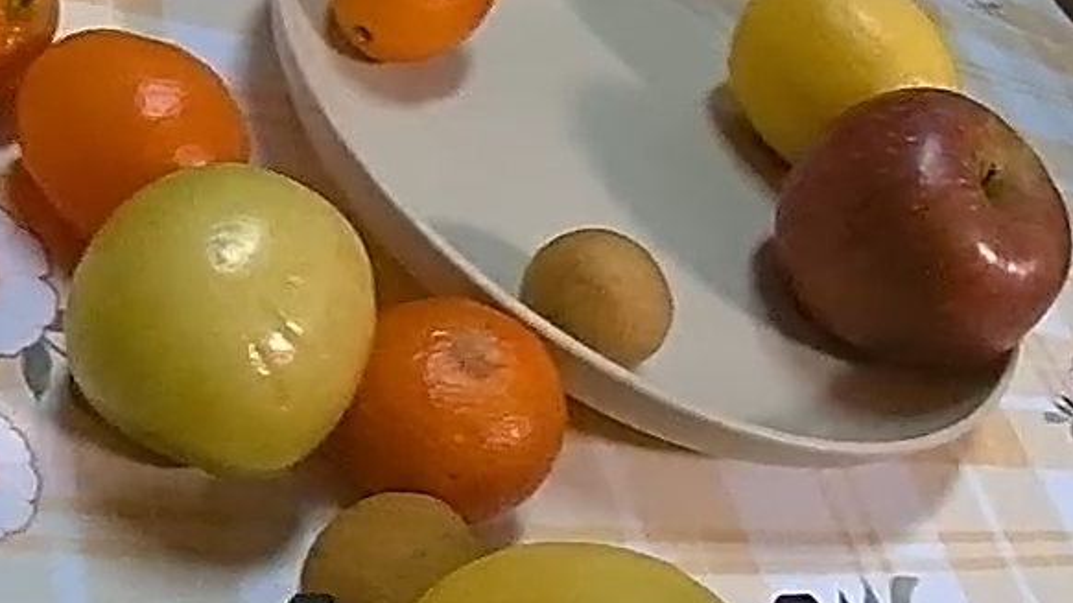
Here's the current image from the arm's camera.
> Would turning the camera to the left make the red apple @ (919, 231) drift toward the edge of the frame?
yes
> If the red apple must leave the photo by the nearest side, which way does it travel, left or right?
right
